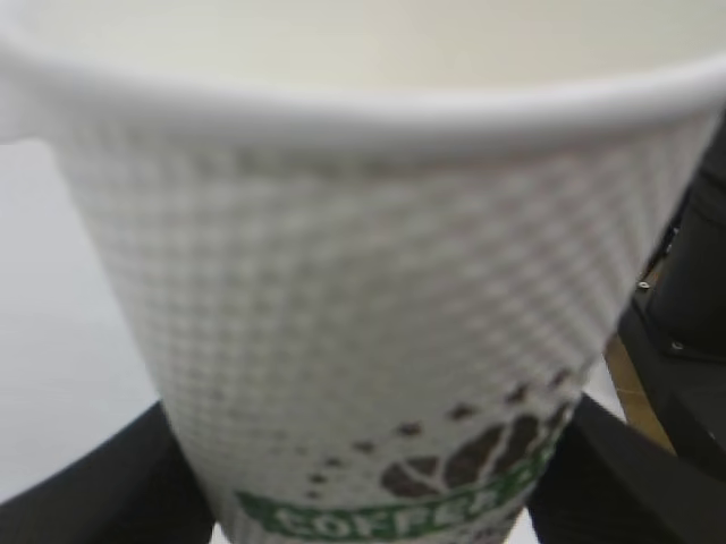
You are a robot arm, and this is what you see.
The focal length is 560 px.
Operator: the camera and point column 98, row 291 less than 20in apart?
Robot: Yes
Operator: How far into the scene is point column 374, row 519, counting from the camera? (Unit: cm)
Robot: 7cm
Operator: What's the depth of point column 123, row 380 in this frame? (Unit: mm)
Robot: 341mm
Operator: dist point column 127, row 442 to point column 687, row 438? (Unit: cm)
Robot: 34cm
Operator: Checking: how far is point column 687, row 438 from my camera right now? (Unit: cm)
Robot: 33cm
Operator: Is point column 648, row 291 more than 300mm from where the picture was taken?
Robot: Yes
